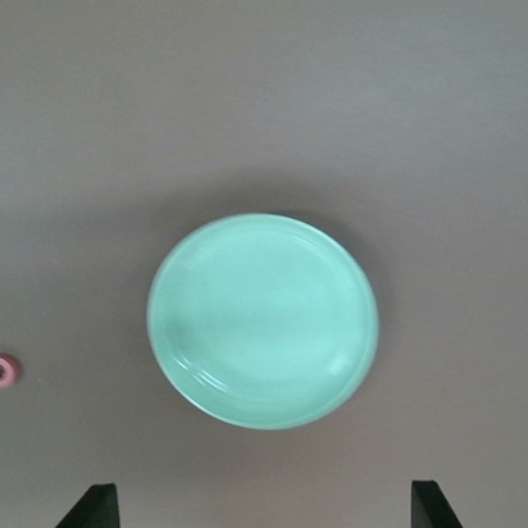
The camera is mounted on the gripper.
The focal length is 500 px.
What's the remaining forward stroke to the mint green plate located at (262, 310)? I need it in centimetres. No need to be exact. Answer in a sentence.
Counting only the direction the gripper points, the mint green plate located at (262, 310) is ahead of the jaw tips by 29 cm.
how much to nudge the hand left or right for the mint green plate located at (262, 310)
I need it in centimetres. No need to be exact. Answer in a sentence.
Taken left-right from the claw, the mint green plate located at (262, 310) is located 2 cm to the left.
